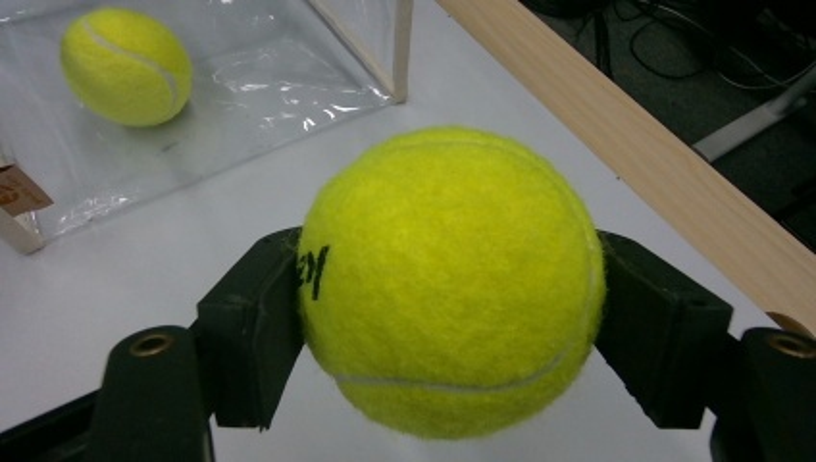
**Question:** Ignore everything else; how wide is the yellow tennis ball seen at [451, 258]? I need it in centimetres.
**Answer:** 5.8 cm

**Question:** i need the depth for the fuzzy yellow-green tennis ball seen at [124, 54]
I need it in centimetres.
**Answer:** 22.7 cm

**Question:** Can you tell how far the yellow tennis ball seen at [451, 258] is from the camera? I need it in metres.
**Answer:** 0.071 m

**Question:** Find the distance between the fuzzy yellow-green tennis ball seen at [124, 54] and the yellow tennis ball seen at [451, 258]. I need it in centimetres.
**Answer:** 24.6 cm

